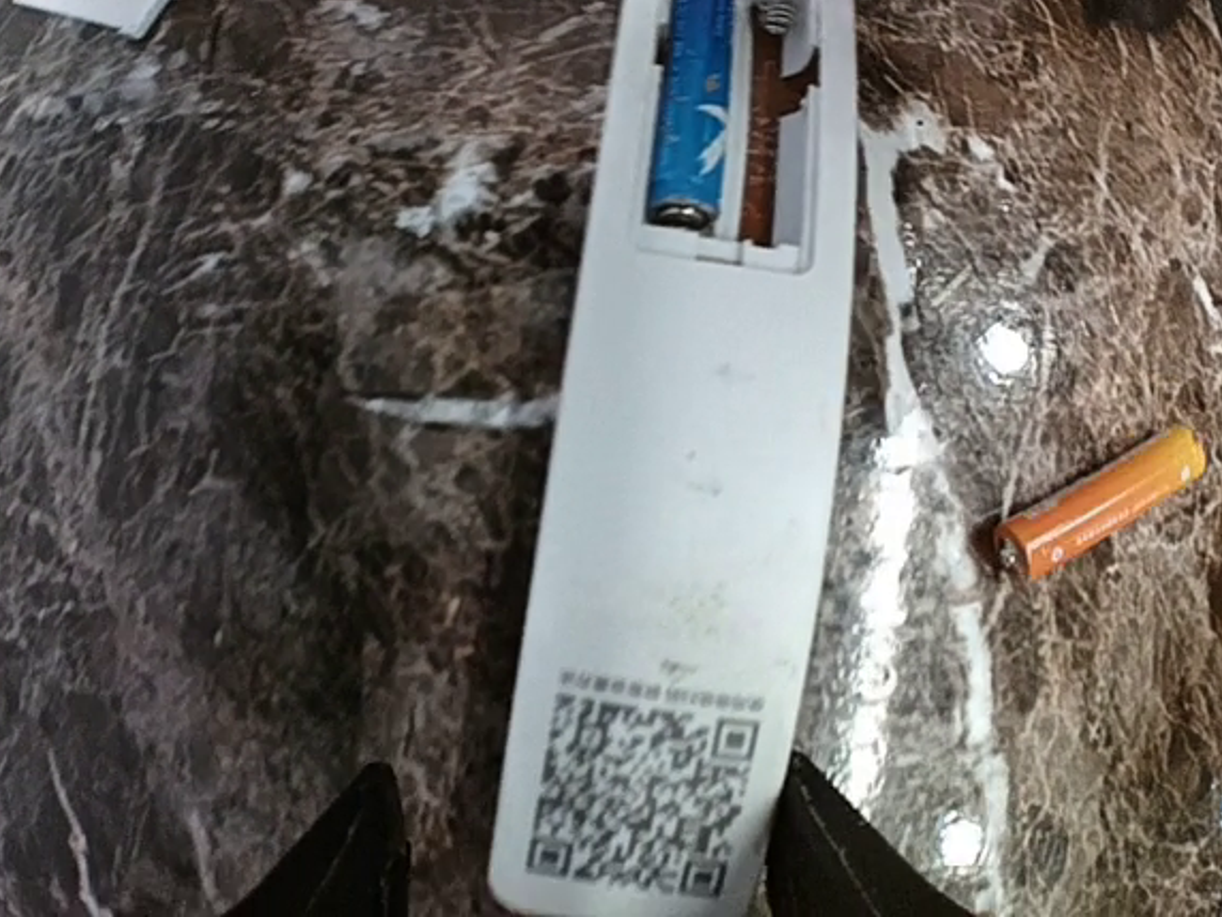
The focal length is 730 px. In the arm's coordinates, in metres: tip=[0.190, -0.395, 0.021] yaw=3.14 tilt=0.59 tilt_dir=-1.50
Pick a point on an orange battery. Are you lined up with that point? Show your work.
Orange battery: at (1107, 501)
Where the gripper would land: (587, 795)
Gap right in the image ≈ 0.085 m
Gap up in the image ≈ 0.037 m
Image right, in the arm's axes = (cos(yaw), sin(yaw)) = (cos(3.14), sin(3.14)) = (-1.000, 0.002)
Image up, in the arm's axes = (-sin(yaw), cos(yaw)) = (-0.002, -1.000)
Move = gap right × image right + gap up × image up = 0.085 × (-1.000, 0.002) + 0.037 × (-0.002, -1.000) = (-0.085, -0.037) m
Target = tip + move = (0.190, -0.395) + (-0.085, -0.037) = (0.105, -0.432) m
Distance to move = √((-0.085)² + (-0.037)²) = 0.093 m
Lined up (within 0.02 m)? 0.093 ≥ 0.02, so no
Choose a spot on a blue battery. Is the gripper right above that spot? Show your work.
Blue battery: at (695, 103)
Where the gripper would land: (587, 795)
Gap right in the image ≈ 0.017 m
Gap up in the image ≈ 0.094 m
Image right, in the arm's axes = (cos(yaw), sin(yaw)) = (cos(3.14), sin(3.14)) = (-1.000, 0.002)
Image up, in the arm's axes = (-sin(yaw), cos(yaw)) = (-0.002, -1.000)
Move = gap right × image right + gap up × image up = 0.017 × (-1.000, 0.002) + 0.094 × (-0.002, -1.000) = (-0.017, -0.094) m
Target = tip + move = (0.190, -0.395) + (-0.017, -0.094) = (0.173, -0.489) m
Distance to move = √((-0.017)² + (-0.094)²) = 0.096 m
Lined up (within 0.02 m)? 0.096 ≥ 0.02, so no
